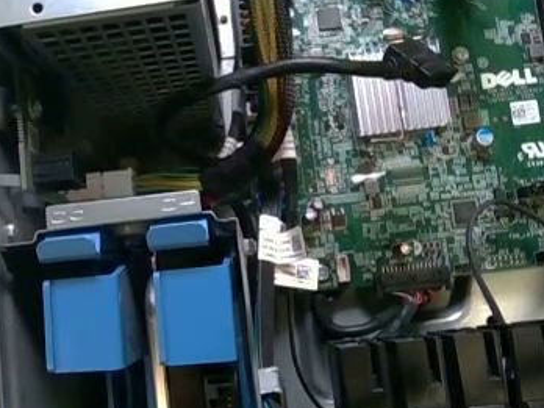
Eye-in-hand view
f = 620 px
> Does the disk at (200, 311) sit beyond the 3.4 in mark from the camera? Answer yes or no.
Yes
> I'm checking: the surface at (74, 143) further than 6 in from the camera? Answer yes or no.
Yes
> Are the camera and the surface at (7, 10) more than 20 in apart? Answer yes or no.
No
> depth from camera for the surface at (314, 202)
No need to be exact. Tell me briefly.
12 in from the camera.
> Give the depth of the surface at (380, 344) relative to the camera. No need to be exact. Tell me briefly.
About 9 in.
